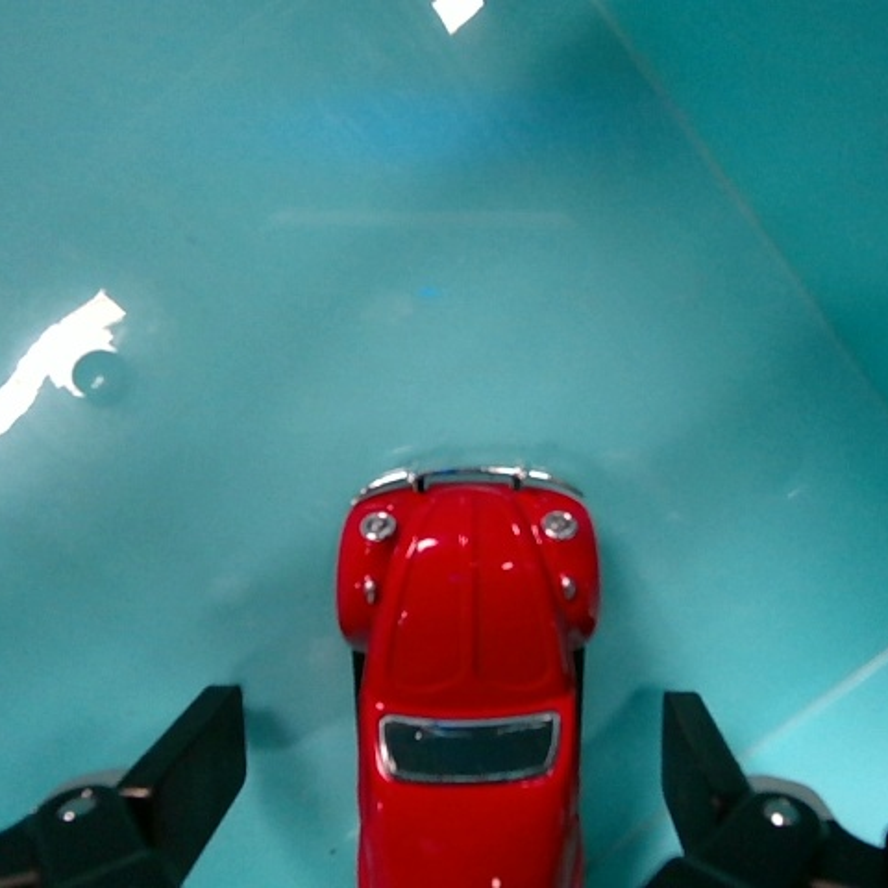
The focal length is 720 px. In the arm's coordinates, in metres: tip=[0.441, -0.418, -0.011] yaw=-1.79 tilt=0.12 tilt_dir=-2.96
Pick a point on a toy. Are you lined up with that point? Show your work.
Toy: pixel (467, 565)
Going straight down, the gripper lands at: (458, 707)
Error right in the image ≈ 0.003 m
Error up in the image ≈ 0.050 m
Image right, in the arm's axes = (cos(yaw), sin(yaw)) = (cos(-1.79), sin(-1.79)) = (-0.217, -0.976)
Image up, in the arm's axes = (-sin(yaw), cos(yaw)) = (0.976, -0.217)
Move = error right × image right + error up × image up = 0.003 × (-0.217, -0.976) + 0.050 × (0.976, -0.217) = (0.048, -0.014) m
Goal = tip + move = (0.441, -0.418) + (0.048, -0.014) = (0.489, -0.432) m
Length of the move = √(0.048² + (-0.014)²) = 0.050 m
Lined up (within 0.02 m)? 0.050 ≥ 0.02, so no
